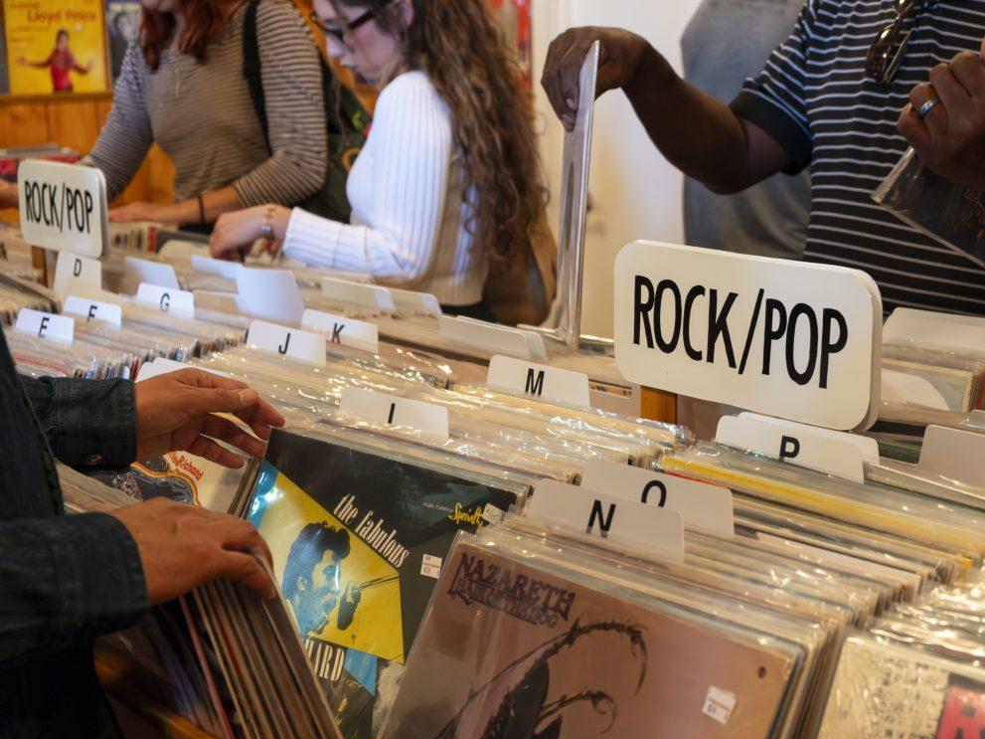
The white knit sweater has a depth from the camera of 3.41m.
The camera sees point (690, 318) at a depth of 2.14m.
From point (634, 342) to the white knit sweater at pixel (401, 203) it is 1.30m.
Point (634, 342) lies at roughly 2.22m from the camera.
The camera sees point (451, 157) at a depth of 3.43m.
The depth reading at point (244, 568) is 1.92m.
